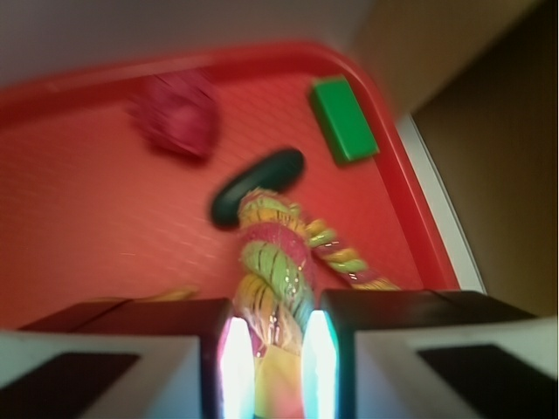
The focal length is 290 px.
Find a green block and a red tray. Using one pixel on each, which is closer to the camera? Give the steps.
Green block: at (350, 139), depth ≈ 19.7 cm
Red tray: at (103, 211), depth ≈ 16.5 cm
Compare the depths: 16.5 < 19.7
Closer to the camera: red tray
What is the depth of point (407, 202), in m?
0.20
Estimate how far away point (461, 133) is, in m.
0.20
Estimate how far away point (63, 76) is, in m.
0.17
